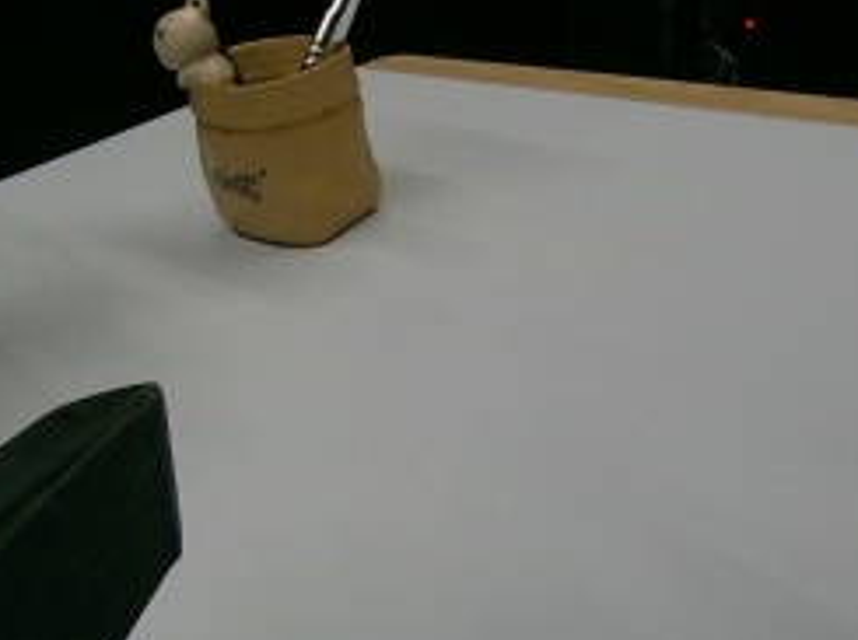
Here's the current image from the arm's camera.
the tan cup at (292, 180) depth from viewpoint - 33.7 centimeters
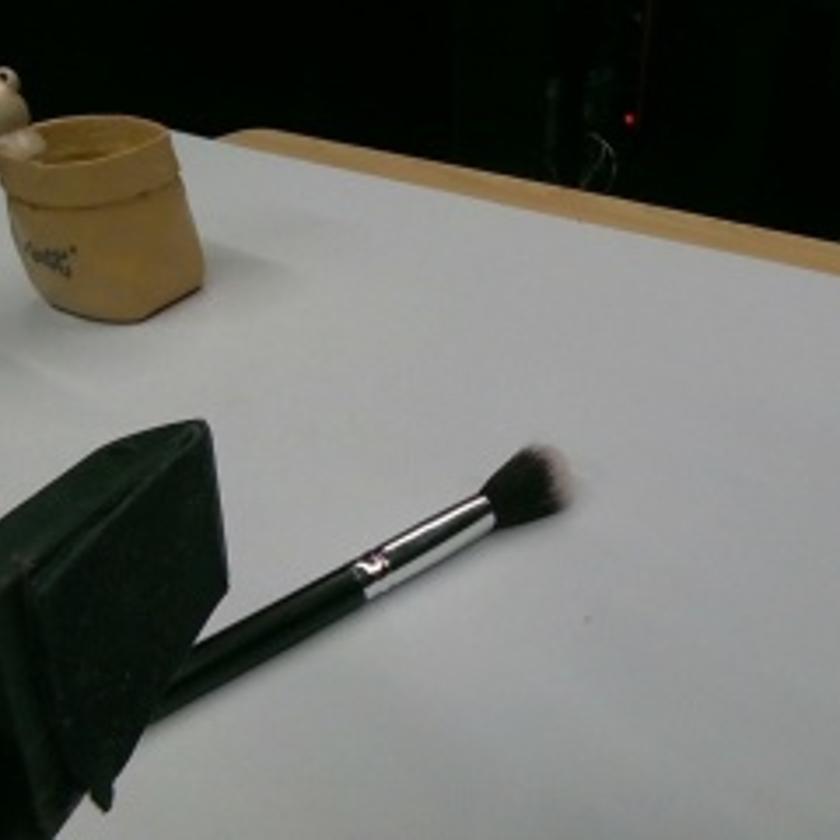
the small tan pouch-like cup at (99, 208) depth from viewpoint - 32.7 centimeters
